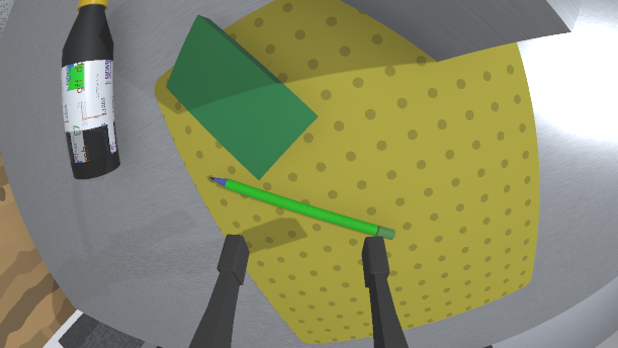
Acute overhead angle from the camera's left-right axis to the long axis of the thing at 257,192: 14 degrees
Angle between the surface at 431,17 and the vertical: 0 degrees
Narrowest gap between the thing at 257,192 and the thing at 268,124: 0.5 centimetres
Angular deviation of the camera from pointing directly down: 23 degrees
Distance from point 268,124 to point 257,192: 4.7 centimetres
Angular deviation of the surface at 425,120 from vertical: 90 degrees
